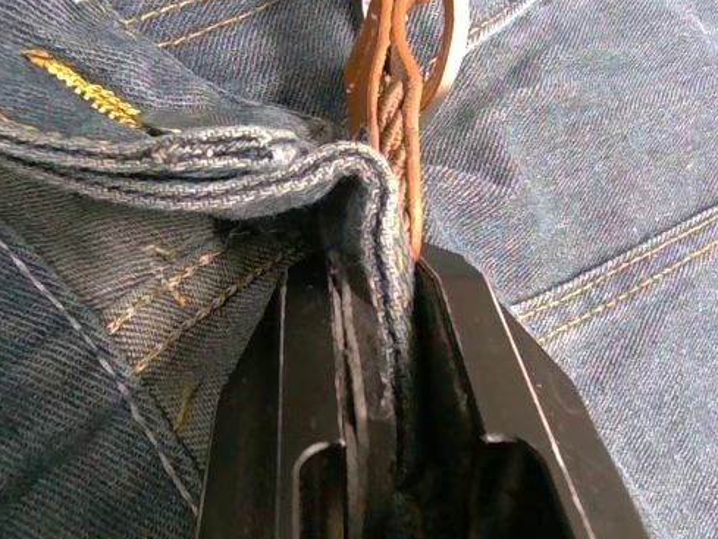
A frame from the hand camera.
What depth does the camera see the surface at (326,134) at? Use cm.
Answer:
~9.6 centimetres
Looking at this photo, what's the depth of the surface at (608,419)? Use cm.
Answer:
~11.3 centimetres
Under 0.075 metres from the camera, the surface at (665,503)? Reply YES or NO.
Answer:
NO
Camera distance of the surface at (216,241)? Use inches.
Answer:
~3.6 inches
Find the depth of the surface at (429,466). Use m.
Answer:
~0.069 metres
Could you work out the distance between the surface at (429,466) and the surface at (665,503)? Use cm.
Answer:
~6.8 centimetres
